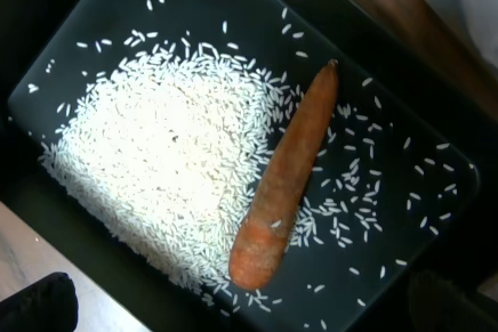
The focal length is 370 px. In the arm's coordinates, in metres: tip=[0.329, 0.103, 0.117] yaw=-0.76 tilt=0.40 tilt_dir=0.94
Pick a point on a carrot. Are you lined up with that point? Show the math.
Carrot: pixel (264, 234)
Going straight down, the gripper lands at: (248, 212)
Offset right in the image ≈ 0.008 m
Offset up in the image ≈ -0.010 m
Image right, in the arm's axes = (cos(yaw), sin(yaw)) = (cos(-0.76), sin(-0.76)) = (0.725, -0.689)
Image up, in the arm's axes = (-sin(yaw), cos(yaw)) = (0.689, 0.725)
Move = offset right * image right + offset up * image up = 0.008 * (0.725, -0.689) + (-0.010) * (0.689, 0.725) = (-0.001, -0.013) m
Target = tip + move = (0.329, 0.103) + (-0.001, -0.013) = (0.328, 0.090) m
Distance to move = sqrt((-0.001)^2 + (-0.013)^2) = 0.013 m
Lined up (within 0.02 m)? 0.013 < 0.02, so yes
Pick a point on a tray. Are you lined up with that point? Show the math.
Tray: pixel (53, 15)
Going straight down, the gripper lands at: (248, 212)
Offset right in the image ≈ -0.116 m
Offset up in the image ≈ 0.110 m
Image right, in the arm's axes = (cos(yaw), sin(yaw)) = (cos(-0.76), sin(-0.76)) = (0.725, -0.689)
Image up, in the arm's axes = (-sin(yaw), cos(yaw)) = (0.689, 0.725)
Move = offset right * image right + offset up * image up = -0.116 * (0.725, -0.689) + 0.110 * (0.689, 0.725) = (-0.008, 0.160) m
Target = tip + move = (0.329, 0.103) + (-0.008, 0.160) = (0.321, 0.263) m
Distance to move = sqrt((-0.008)^2 + 0.160^2) = 0.160 m
Lined up (within 0.02 m)? 0.160 >= 0.02, so no
